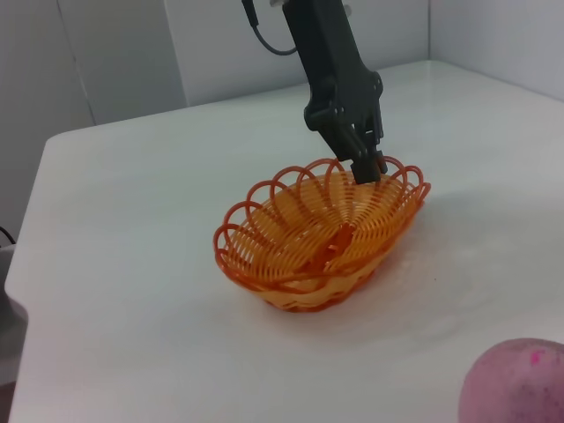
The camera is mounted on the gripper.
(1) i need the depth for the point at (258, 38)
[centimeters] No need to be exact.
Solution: roughly 73 cm
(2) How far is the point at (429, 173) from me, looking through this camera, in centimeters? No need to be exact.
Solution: roughly 49 cm
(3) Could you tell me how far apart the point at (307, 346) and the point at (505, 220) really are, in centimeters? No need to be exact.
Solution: roughly 19 cm
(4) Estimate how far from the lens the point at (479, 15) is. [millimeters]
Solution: roughly 737 mm
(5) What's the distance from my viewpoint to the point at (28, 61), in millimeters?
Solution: roughly 1025 mm
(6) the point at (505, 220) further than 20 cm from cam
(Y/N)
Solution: Y
